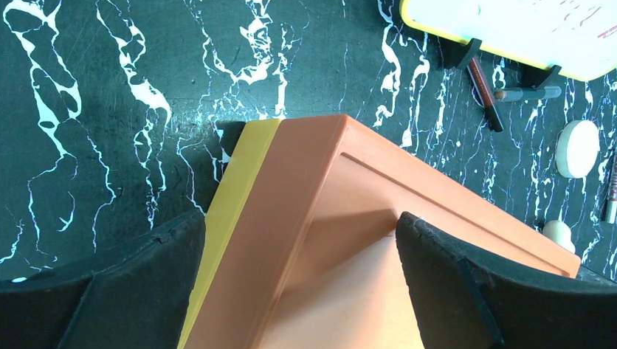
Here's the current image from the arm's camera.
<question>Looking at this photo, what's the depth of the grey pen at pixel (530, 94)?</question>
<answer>0.397 m</answer>
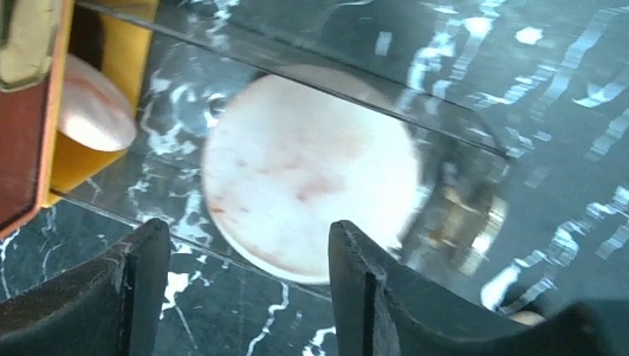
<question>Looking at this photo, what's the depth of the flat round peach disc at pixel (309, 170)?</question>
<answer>0.208 m</answer>
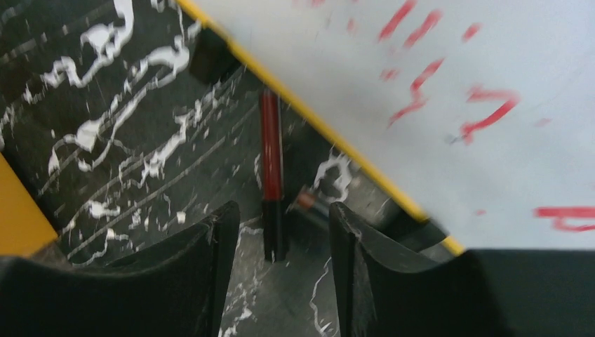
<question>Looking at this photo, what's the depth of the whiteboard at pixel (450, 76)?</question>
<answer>0.113 m</answer>
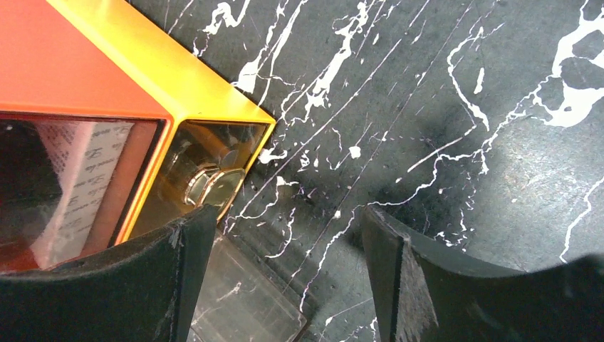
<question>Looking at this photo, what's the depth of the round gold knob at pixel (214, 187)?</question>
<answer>0.158 m</answer>
